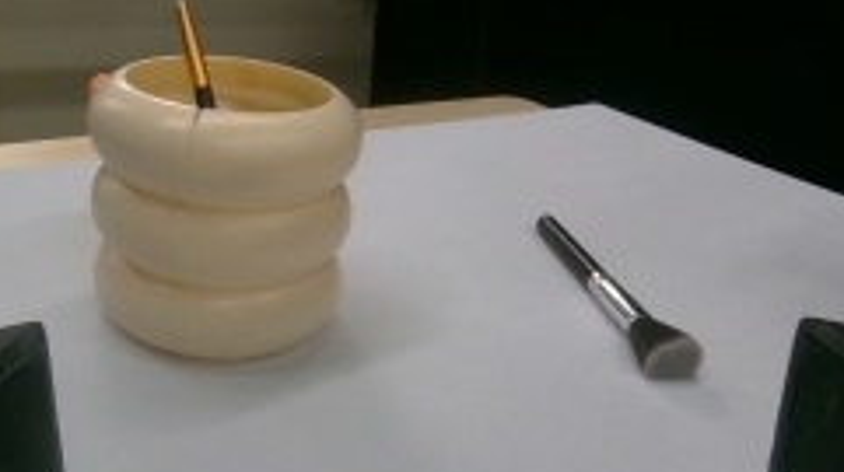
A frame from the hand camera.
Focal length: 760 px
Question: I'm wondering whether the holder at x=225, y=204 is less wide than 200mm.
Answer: yep

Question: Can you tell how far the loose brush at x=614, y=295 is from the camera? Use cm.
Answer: 36.9cm

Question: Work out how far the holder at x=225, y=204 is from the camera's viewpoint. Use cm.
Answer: 26.1cm

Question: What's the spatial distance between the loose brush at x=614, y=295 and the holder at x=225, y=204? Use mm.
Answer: 206mm

